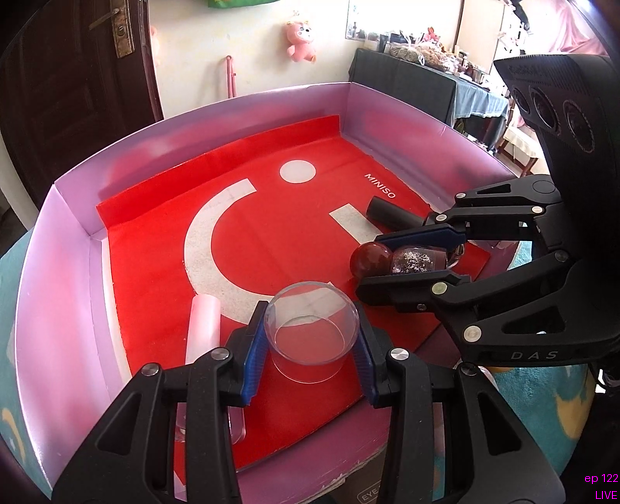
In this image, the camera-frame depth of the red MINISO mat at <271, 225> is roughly 17 cm.
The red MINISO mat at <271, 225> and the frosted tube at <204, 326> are 9 cm apart.
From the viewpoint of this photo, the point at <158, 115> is 60 cm away.
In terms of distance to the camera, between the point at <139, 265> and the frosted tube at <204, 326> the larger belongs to the point at <139, 265>.
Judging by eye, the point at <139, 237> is 15 cm from the camera.
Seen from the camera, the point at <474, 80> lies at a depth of 108 cm.
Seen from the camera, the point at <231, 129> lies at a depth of 18 cm.
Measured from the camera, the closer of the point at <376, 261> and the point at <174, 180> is the point at <376, 261>.
